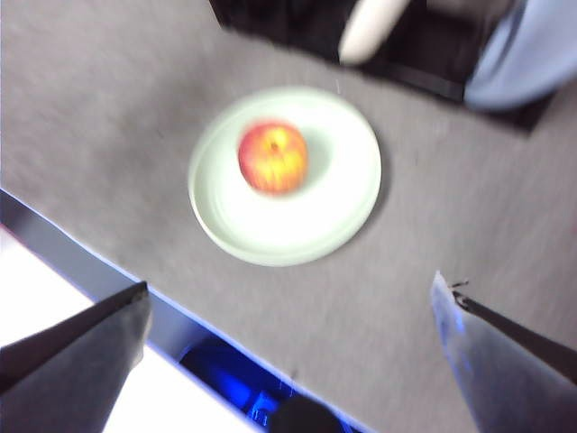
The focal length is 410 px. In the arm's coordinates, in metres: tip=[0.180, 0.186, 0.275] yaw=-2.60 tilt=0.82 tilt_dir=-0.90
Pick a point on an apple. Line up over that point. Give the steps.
Apple: pixel (272, 158)
Spot straight below the gripper: (332, 366)
Offset right in the image ≈ -0.046 m
Offset up in the image ≈ 0.174 m
Image right, in the arm's axes = (cos(yaw), sin(yaw)) = (cos(-2.60), sin(-2.60)) = (-0.857, -0.516)
Image up, in the arm's axes = (-sin(yaw), cos(yaw)) = (0.516, -0.857)
Move = offset right * image right + offset up * image up = -0.046 * (-0.857, -0.516) + 0.174 * (0.516, -0.857) = (0.129, -0.125) m
New position = tip + move = (0.180, 0.186) + (0.129, -0.125) = (0.309, 0.061) m
Length of the move = sqrt(0.129^2 + (-0.125)^2) = 0.180 m
Lined up to begin with (within 0.02 m)? 0.180 >= 0.02, so no
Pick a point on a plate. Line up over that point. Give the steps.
Plate: pixel (343, 199)
Spot straight below the gripper: (332, 366)
Offset right in the image ≈ 0.017 m
Offset up in the image ≈ 0.158 m
Image right, in the arm's axes = (cos(yaw), sin(yaw)) = (cos(-2.60), sin(-2.60)) = (-0.857, -0.516)
Image up, in the arm's axes = (-sin(yaw), cos(yaw)) = (0.516, -0.857)
Move = offset right * image right + offset up * image up = 0.017 * (-0.857, -0.516) + 0.158 * (0.516, -0.857) = (0.067, -0.144) m
New position = tip + move = (0.180, 0.186) + (0.067, -0.144) = (0.247, 0.042) m
Length of the move = sqrt(0.067^2 + (-0.144)^2) = 0.159 m
Lined up to begin with (within 0.02 m)? 0.159 >= 0.02, so no
